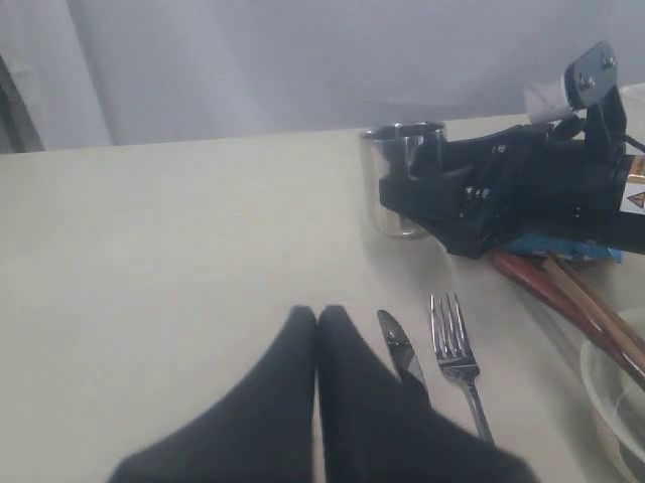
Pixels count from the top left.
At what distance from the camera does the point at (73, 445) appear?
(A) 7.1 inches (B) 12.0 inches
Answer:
B
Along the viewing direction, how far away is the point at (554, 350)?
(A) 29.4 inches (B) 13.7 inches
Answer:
B
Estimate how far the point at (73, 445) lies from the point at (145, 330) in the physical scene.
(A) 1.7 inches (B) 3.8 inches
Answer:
B
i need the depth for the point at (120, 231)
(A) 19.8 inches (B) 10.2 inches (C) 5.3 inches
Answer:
A
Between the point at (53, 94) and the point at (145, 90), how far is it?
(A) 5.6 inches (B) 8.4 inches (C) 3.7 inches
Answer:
A
